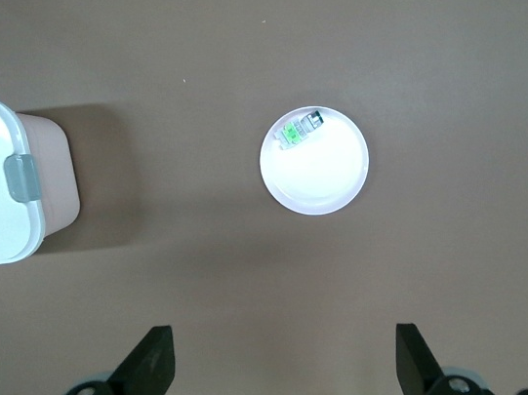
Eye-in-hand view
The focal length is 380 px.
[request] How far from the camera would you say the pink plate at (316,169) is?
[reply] 66.1 cm.
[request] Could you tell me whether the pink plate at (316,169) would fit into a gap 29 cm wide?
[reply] Yes.
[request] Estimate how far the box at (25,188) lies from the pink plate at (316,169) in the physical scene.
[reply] 43.2 cm.
